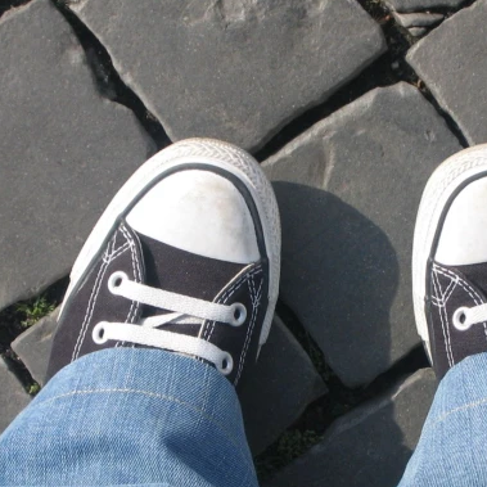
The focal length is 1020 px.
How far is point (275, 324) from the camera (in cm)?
54.0
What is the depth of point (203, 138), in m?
0.531
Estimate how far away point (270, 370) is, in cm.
53.7
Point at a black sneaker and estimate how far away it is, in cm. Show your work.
Position in the image: (179, 264)
Endpoints: (50, 377), (264, 174)
Size in the image = √((264 − 50)² + (377 − 174)²) = 295 px
Actual size ≈ 15.1 cm
Distance from the camera = focal length × actual size / size in the image = 1020 × 15.1 / 295 = 52.2 cm
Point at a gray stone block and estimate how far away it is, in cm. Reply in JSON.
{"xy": [4, 154], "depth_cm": 52.9}
